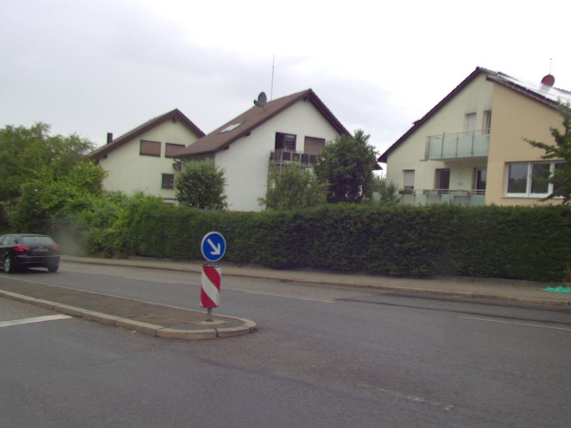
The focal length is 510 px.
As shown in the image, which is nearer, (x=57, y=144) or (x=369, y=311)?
(x=369, y=311)

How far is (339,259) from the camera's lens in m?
17.3

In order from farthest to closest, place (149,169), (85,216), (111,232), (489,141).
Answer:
(149,169)
(85,216)
(111,232)
(489,141)

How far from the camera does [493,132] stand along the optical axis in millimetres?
22779

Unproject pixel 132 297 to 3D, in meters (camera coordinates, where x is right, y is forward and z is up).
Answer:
(-3.59, 12.30, -1.91)

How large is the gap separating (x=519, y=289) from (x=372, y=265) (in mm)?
4840

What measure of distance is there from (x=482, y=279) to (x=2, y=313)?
11.6 meters

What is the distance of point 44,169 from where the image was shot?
36.6 metres

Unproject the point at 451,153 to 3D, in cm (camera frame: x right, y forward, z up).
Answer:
(829, 2532, 292)

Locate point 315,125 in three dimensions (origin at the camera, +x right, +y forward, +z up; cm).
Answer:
(235, 3990, 670)

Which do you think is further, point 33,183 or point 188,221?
point 33,183

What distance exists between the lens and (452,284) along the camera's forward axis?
1451 centimetres

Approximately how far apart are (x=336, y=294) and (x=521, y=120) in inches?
520

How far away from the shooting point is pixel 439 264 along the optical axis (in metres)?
15.0

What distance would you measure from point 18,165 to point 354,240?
101 feet

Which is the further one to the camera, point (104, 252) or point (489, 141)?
point (104, 252)

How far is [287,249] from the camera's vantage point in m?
19.2

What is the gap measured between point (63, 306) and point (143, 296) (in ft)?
9.00

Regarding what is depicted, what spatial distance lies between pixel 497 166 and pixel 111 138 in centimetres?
4083

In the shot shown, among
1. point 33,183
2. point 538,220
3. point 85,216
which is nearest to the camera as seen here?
point 538,220

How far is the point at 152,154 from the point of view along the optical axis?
4984cm

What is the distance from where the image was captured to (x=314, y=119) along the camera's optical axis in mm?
39864

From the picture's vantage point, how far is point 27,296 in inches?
459
